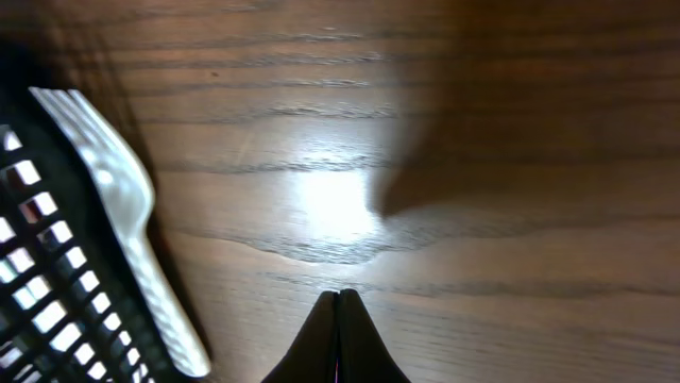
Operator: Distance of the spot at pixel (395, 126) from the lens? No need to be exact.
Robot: About 4 in.
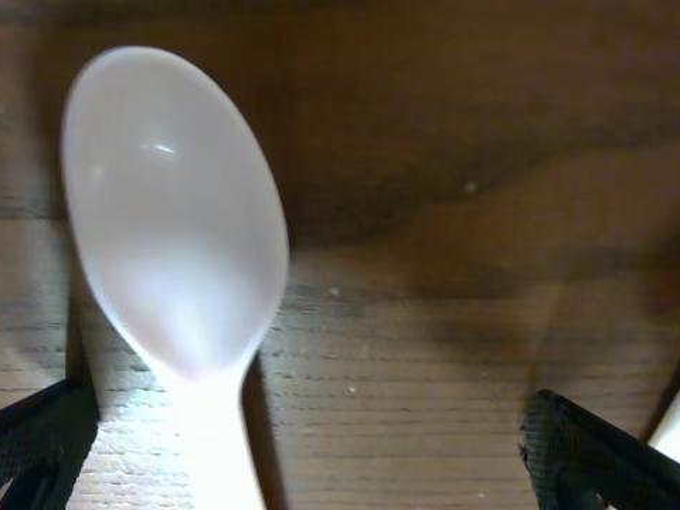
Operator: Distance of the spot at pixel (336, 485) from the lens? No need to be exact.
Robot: About 4 in.
